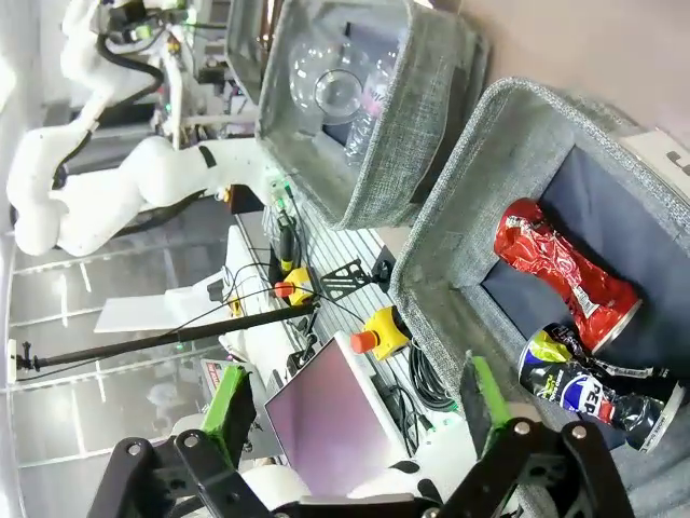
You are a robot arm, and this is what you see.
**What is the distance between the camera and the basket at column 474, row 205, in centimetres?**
32.7 centimetres

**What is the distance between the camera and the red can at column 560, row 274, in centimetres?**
24.9 centimetres

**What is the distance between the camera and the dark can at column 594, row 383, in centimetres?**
22.2 centimetres

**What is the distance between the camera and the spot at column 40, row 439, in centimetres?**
213.7 centimetres

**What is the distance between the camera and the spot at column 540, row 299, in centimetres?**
30.4 centimetres

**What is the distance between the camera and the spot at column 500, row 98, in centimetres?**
22.1 centimetres

